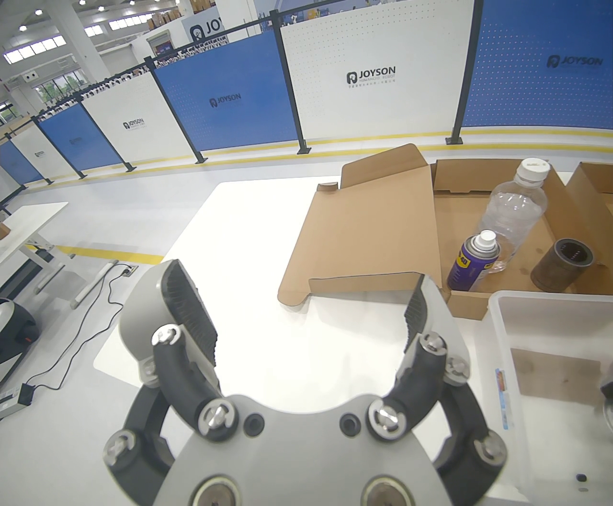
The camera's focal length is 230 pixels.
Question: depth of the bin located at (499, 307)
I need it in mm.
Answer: 251 mm.

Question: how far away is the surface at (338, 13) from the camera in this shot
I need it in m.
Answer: 1.604 m.

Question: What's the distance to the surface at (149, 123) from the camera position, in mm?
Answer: 2832 mm.

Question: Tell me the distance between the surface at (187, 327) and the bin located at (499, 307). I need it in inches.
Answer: 12.4 in.

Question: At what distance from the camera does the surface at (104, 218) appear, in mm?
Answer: 2637 mm.

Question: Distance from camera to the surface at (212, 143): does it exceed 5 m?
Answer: No.

